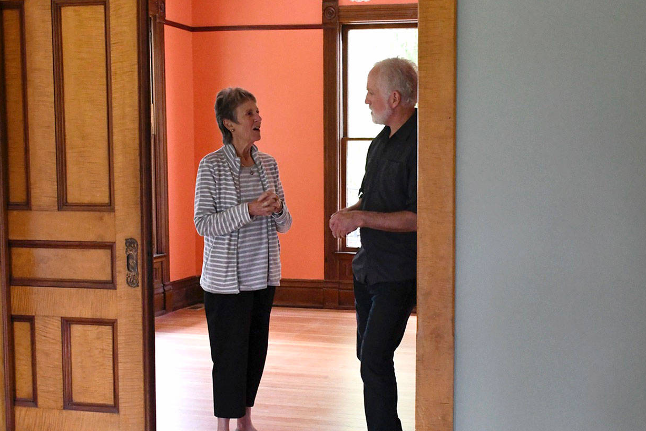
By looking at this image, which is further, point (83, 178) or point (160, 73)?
point (160, 73)

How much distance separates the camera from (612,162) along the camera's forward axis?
2516 millimetres

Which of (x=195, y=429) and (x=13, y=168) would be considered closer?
(x=13, y=168)

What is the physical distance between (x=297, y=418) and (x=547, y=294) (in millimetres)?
2185

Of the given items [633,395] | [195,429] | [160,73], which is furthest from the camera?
[160,73]

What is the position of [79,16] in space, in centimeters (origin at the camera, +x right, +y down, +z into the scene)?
(-108, -88, 324)

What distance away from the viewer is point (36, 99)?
3.32 m

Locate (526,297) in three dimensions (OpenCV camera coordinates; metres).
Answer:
(0.73, 0.29, 2.61)

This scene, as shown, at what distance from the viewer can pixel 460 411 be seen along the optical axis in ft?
8.87

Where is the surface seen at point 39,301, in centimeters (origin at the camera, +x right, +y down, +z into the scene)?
(-132, 40, 338)

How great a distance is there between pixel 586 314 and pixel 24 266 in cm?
246

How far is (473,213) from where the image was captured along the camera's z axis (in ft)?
8.67

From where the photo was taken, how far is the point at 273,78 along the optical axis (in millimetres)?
7706

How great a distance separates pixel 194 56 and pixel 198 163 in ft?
3.80

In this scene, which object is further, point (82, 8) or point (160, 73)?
point (160, 73)

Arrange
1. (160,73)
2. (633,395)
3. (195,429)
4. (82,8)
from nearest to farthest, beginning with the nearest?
1. (633,395)
2. (82,8)
3. (195,429)
4. (160,73)

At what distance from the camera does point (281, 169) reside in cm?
774

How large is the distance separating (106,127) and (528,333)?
1.99m

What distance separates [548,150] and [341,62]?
524 centimetres

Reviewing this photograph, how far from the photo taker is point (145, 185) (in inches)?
126

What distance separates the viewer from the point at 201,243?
7962 mm

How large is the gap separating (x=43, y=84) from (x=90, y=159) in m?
0.41

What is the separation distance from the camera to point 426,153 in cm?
266
